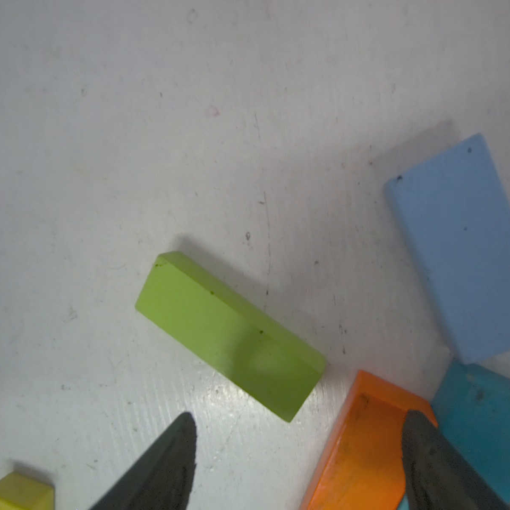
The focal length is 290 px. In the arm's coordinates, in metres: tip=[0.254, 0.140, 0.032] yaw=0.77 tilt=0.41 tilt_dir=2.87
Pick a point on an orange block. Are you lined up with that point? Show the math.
Orange block: at (358, 479)
Going straight down, the gripper lands at: (296, 406)
Gap right in the picture ≈ 0.022 m
Gap up in the picture ≈ -0.022 m
Picture right, in the arm's axes = (cos(yaw), sin(yaw)) = (cos(0.77), sin(0.77)) = (0.718, 0.696)
Picture up, in the arm's axes = (-sin(yaw), cos(yaw)) = (-0.696, 0.718)
Move = gap right × picture right + gap up × picture up = 0.022 × (0.718, 0.696) + (-0.022) × (-0.696, 0.718) = (0.031, 0.000) m
Target = tip + move = (0.254, 0.140) + (0.031, 0.000) = (0.285, 0.140) m
Length of the move = √(0.031² + 0.000²) = 0.031 m
Lined up (within 0.02 m)? 0.031 ≥ 0.02, so no
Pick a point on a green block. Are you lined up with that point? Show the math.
Green block: at (191, 305)
Going straight down, the gripper lands at: (296, 406)
Gap right in the picture ≈ -0.042 m
Gap up in the picture ≈ 0.033 m
Picture right, in the arm's axes = (cos(yaw), sin(yaw)) = (cos(0.77), sin(0.77)) = (0.718, 0.696)
Picture up, in the arm's axes = (-sin(yaw), cos(yaw)) = (-0.696, 0.718)
Move = gap right × picture right + gap up × picture up = -0.042 × (0.718, 0.696) + 0.033 × (-0.696, 0.718) = (-0.053, -0.006) m
Target = tip + move = (0.254, 0.140) + (-0.053, -0.006) = (0.201, 0.134) m
Length of the move = √((-0.053)² + (-0.006)²) = 0.053 m
Lined up (within 0.02 m)? 0.053 ≥ 0.02, so no
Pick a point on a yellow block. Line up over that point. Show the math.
Yellow block: at (18, 493)
Going straight down, the gripper lands at: (296, 406)
Gap right in the picture ≈ -0.140 m
Gap up in the picture ≈ -0.063 m
Picture right, in the arm's axes = (cos(yaw), sin(yaw)) = (cos(0.77), sin(0.77)) = (0.718, 0.696)
Picture up, in the arm's axes = (-sin(yaw), cos(yaw)) = (-0.696, 0.718)
Move = gap right × picture right + gap up × picture up = -0.140 × (0.718, 0.696) + (-0.063) × (-0.696, 0.718) = (-0.057, -0.143) m
Target = tip + move = (0.254, 0.140) + (-0.057, -0.143) = (0.197, -0.003) m
Length of the move = √((-0.057)² + (-0.143)²) = 0.154 m
Lined up already (within 0.02 m)? 0.154 ≥ 0.02, so no
